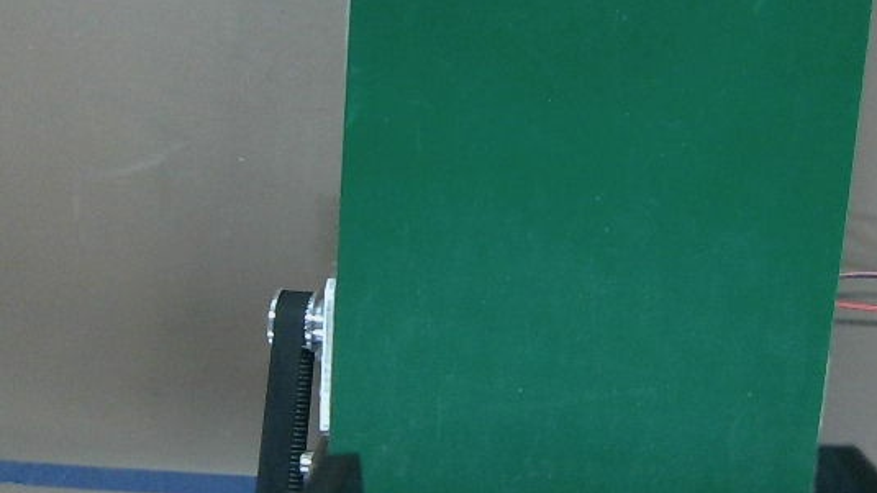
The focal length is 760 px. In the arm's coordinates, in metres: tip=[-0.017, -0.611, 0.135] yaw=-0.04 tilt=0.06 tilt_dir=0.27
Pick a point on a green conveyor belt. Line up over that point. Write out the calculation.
Green conveyor belt: at (610, 12)
Going straight down, the gripper lands at: (554, 364)
Gap right in the image ≈ 0.017 m
Gap up in the image ≈ 0.103 m
Image right, in the arm's axes = (cos(yaw), sin(yaw)) = (cos(-0.04), sin(-0.04)) = (0.999, -0.040)
Image up, in the arm's axes = (-sin(yaw), cos(yaw)) = (0.040, 0.999)
Move = gap right * image right + gap up * image up = 0.017 * (0.999, -0.040) + 0.103 * (0.040, 0.999) = (0.021, 0.102) m
Goal = tip + move = (-0.017, -0.611) + (0.021, 0.102) = (0.004, -0.509) m
Distance to move = sqrt(0.021^2 + 0.102^2) = 0.104 m
Already lined up (within 0.02 m)? 0.104 >= 0.02, so no
